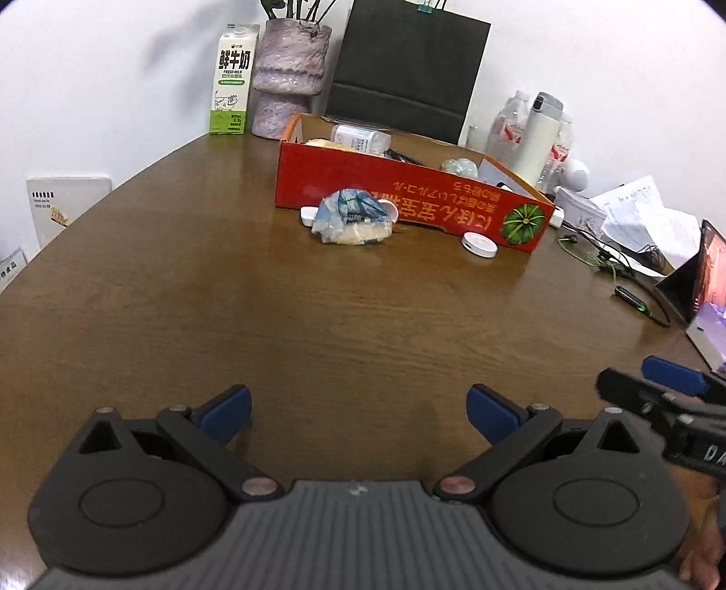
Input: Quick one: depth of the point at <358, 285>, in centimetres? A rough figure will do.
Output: 25 cm
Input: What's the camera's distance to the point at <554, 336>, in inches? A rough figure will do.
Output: 10 in
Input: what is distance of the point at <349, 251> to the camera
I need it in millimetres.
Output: 293 mm
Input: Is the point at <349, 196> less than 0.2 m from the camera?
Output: No
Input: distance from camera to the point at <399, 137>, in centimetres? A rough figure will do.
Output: 49 cm
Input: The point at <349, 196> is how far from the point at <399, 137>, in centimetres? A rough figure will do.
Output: 27 cm
